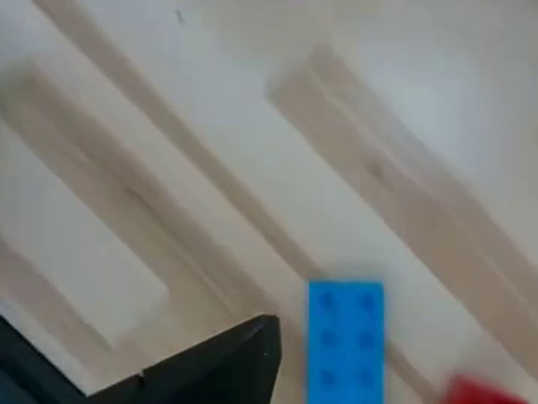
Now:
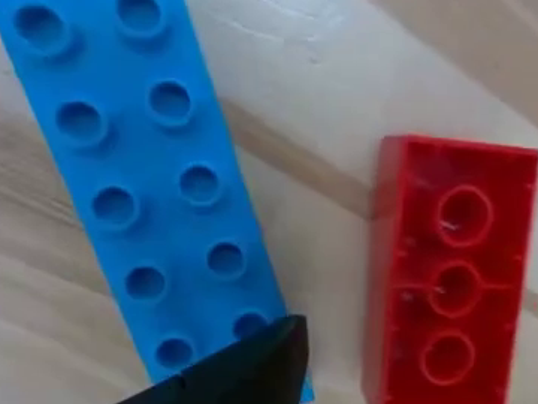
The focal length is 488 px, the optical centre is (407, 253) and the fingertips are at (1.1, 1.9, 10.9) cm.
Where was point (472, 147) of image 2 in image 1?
[497, 396]
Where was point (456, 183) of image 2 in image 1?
out of view
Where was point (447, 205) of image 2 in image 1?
out of view
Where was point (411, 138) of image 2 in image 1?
[468, 381]
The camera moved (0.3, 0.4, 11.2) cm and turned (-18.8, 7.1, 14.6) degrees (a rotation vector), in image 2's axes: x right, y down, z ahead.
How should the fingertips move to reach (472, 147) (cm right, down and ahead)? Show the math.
In image 1: (497, 396)
Lens distortion: small
Corrected for the turn = (497, 396) rotated by (18.8, -7.1, -14.6) degrees = (445, 214)
Shift in y = 214 - 147 = 67 px
Pixels from centre = 214 - 253 = -39 px
Depth = (focal length * move down - pixels from centre * move ahead) / shift = (488 * 0.4 - (-39) * 11.2) / 67 = (195.2 - (-436.8)) / 67 = 632 / 67 = 9.4 cm
Right of the camera = (x - centre x) * depth / focal length = (472 - 407) * 9.4 / 488 = 1.3 cm
Down from the camera = (y - centre y) * depth / focal length = (147 - 253) * 9.4 / 488 = -2.0 cm
Offset = (right, down, depth) - fingertips = (1.3, -2.0, 9.4) - (1.1, 1.9, 10.9) = (0.2, -3.9, -1.5) cm
Would the fingertips close on that exact spot? no
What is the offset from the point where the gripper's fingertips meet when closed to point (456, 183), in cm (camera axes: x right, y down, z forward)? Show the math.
In image 1: out of view, so can't triangulate
Estimated depth: about 10.3 cm
Right of the camera = (x - centre x) * depth / focal length = (456 - 407) * 10.3 / 488 = 1.0 cm
Down from the camera = (y - centre y) * depth / focal length = (183 - 253) * 10.3 / 488 = -1.5 cm
Offset = (right, down, depth) - fingertips = (1.0, -1.5, 10.3) - (1.1, 1.9, 10.9) = (-0.1, -3.4, -0.6) cm
Would the fingertips close on that exact spot? no
